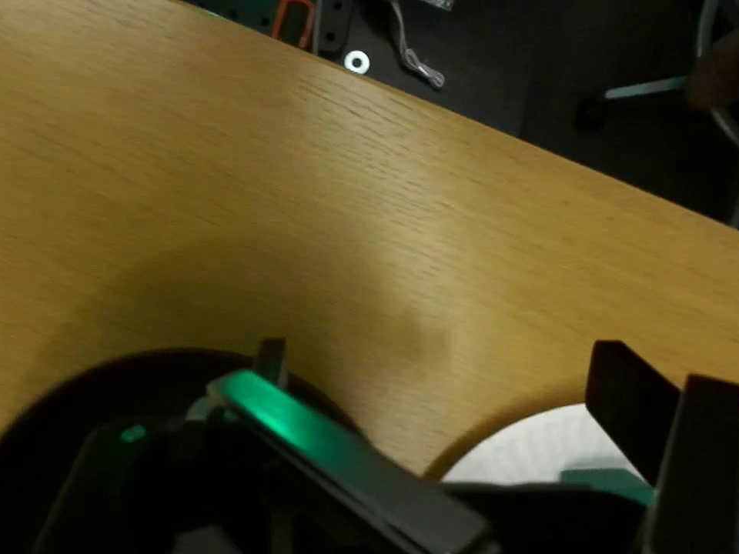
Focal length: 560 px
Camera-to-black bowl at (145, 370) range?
224 millimetres
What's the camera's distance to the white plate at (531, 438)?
278 millimetres
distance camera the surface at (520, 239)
290 millimetres
